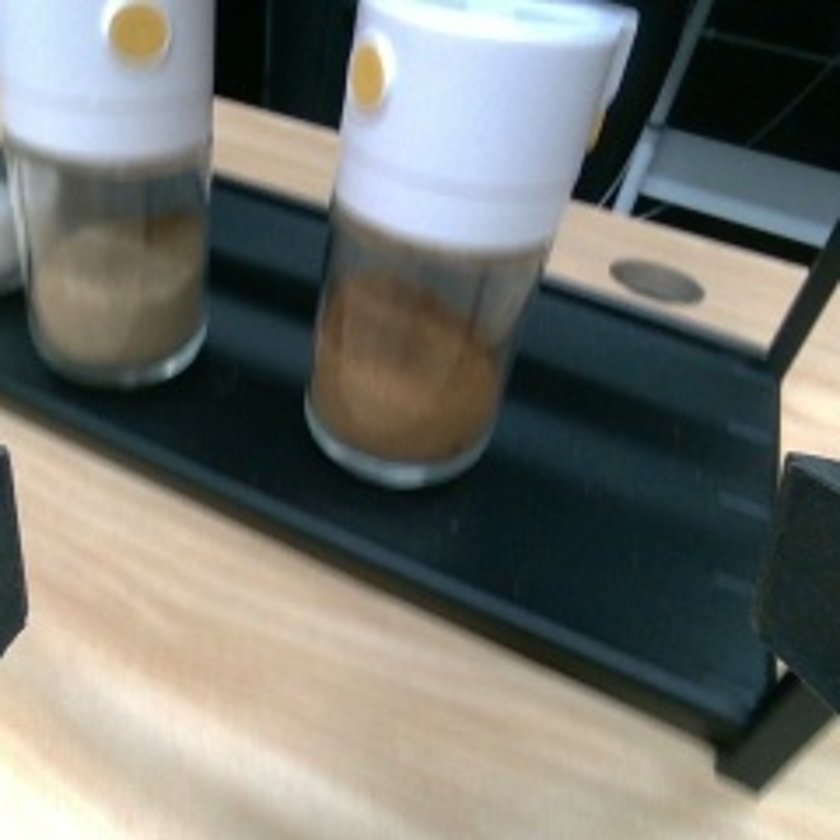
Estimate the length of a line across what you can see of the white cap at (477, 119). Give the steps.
Actual size ≈ 5.7 cm
Edges: (347, 103), (594, 134)
Size in the image = √((594 - 347)² + (134 - 103)²) = 249 px
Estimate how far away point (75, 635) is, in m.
0.191
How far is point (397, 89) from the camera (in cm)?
16.4
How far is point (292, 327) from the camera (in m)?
0.300
